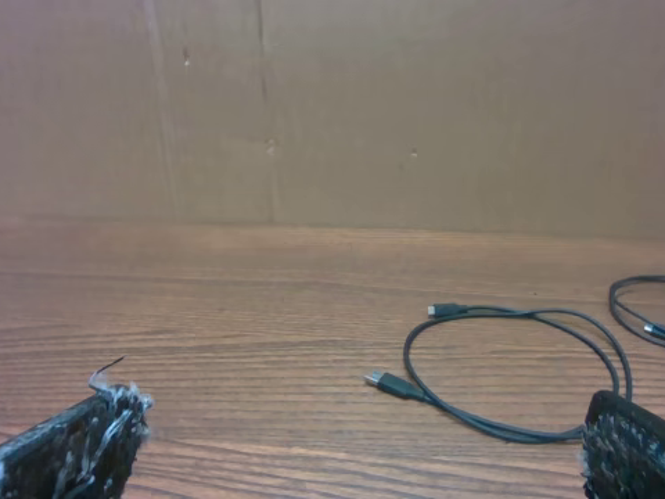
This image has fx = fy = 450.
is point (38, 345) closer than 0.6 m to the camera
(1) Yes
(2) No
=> 1
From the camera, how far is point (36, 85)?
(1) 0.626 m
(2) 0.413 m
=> 1
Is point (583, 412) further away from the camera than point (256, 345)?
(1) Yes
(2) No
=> 2
